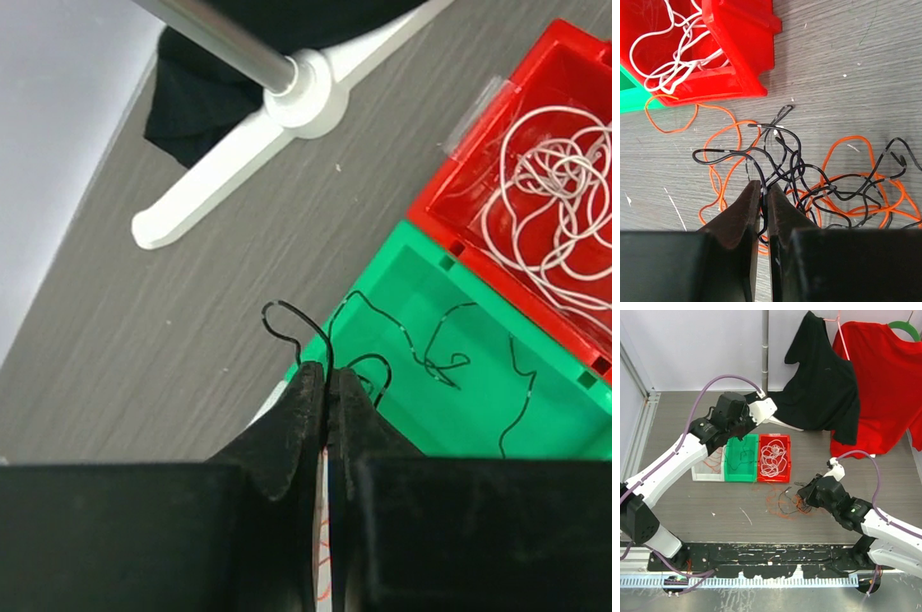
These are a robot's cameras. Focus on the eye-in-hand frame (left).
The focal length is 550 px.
which one closer to camera, the green bin located at (467, 416) or the point at (54, 397)?
=> The green bin located at (467, 416)
Let me know how far beyond the point at (120, 442) the point at (2, 410) sits along the viewing direction. Measure in inches.
=> 3.6 inches
Estimate depth: the point at (391, 124). Measure in inches.
=> 15.0 inches
Along the camera's optical axis, how much farther is the point at (438, 87) than the point at (599, 45) in inches?
=> 4.6 inches
How far away from the viewer does the point at (13, 169) sit in inches?
=> 19.3 inches
